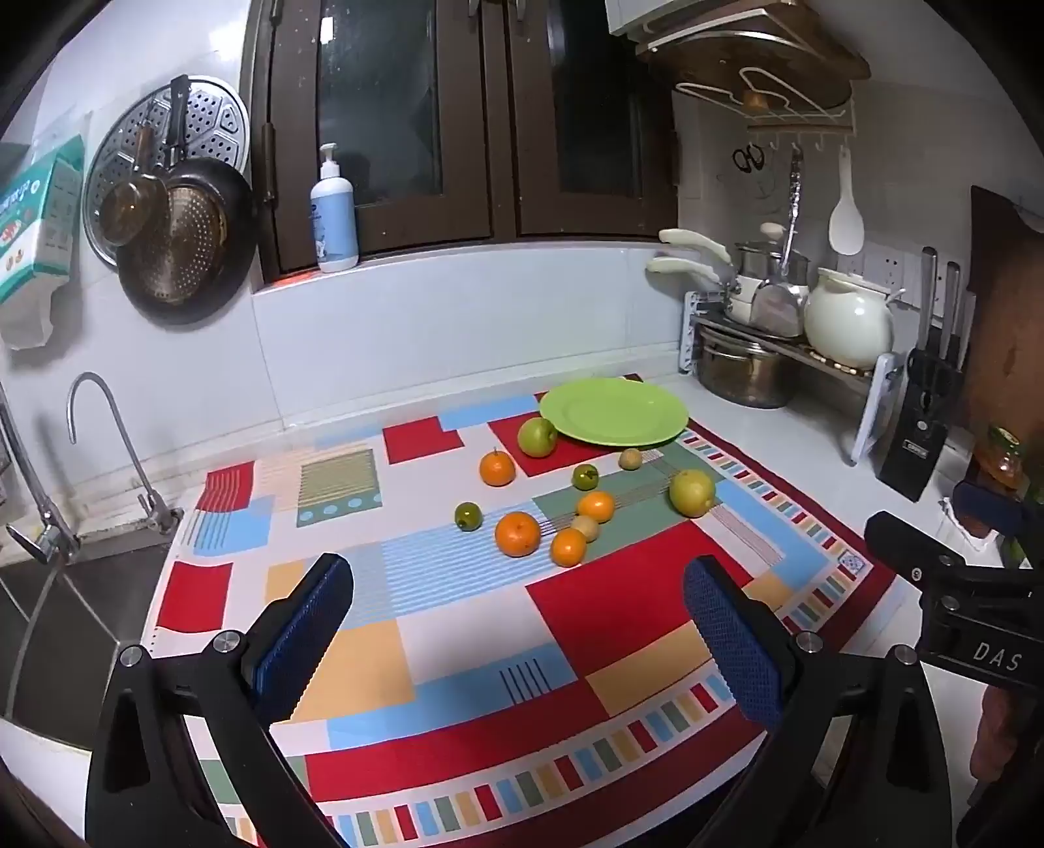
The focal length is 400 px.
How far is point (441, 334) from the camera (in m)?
0.563
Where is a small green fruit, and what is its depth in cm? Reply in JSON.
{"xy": [465, 516], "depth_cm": 38.4}
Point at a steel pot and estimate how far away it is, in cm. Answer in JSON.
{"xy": [737, 369], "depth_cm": 59.3}
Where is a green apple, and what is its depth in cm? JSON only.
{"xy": [538, 437], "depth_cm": 48.4}
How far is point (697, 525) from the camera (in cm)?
37.7
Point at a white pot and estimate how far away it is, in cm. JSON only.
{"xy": [846, 313], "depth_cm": 38.8}
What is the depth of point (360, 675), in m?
0.249
